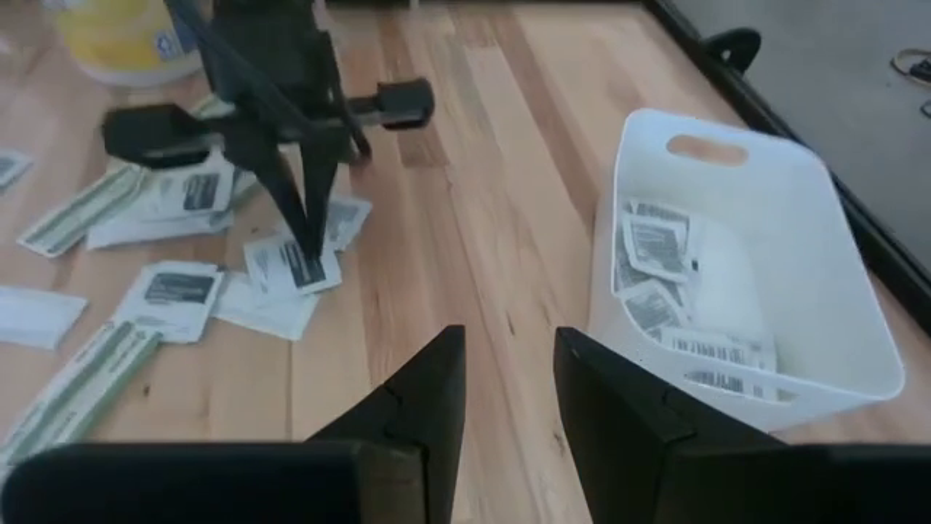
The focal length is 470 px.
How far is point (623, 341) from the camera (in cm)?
24.0
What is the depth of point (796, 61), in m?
2.545
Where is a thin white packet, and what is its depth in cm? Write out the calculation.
Position in the image: (169, 299)
Edges: (156, 329), (183, 262)
Size in the image = √((183 − 156)² + (329 − 262)²) = 72 px
Real size ≈ 4.7 cm
Depth = focal length × real size / size in the image = 470 × 4.7 / 72 = 30.7 cm
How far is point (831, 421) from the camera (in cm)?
29.5
